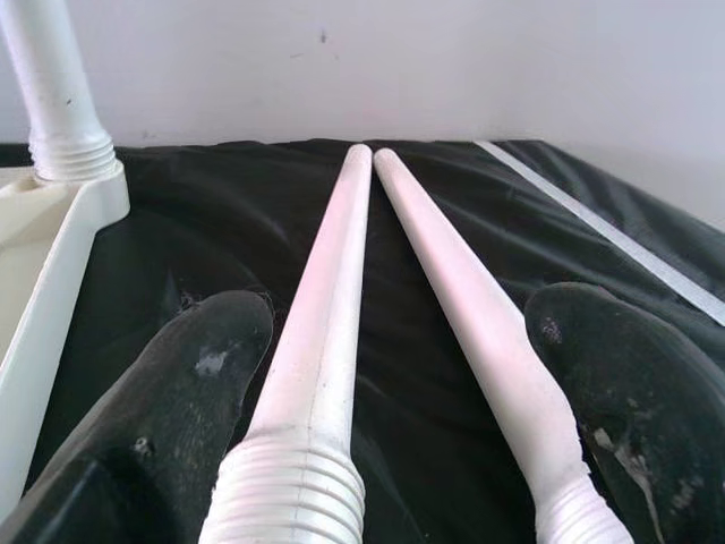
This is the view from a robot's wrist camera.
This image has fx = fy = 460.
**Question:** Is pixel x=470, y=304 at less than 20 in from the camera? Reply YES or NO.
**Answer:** YES

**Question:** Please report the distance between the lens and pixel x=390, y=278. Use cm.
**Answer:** Approximately 29.9 cm

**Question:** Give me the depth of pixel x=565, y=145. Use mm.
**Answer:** Approximately 658 mm

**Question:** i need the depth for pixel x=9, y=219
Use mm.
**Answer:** Approximately 311 mm

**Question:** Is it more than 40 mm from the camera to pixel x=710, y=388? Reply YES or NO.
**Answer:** YES

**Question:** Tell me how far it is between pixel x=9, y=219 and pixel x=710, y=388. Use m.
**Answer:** Approximately 0.385 m

